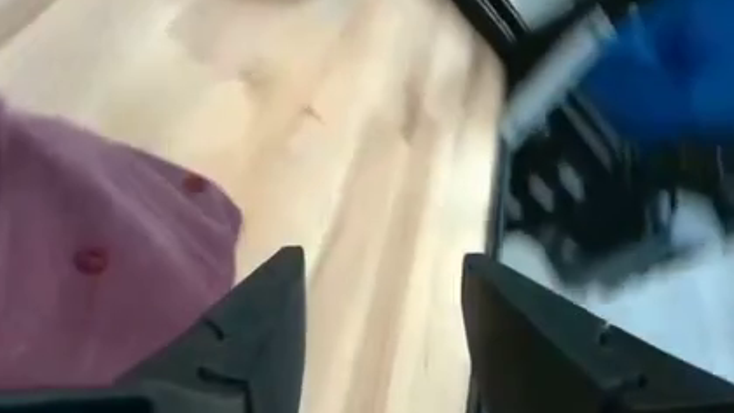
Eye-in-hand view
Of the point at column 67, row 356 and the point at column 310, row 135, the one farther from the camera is the point at column 310, row 135.
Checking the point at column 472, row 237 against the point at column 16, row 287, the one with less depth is the point at column 16, row 287.
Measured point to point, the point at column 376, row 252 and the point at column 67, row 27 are 8.1in apart.
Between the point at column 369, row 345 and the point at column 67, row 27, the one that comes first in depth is the point at column 67, row 27.
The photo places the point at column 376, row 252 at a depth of 13.7in.
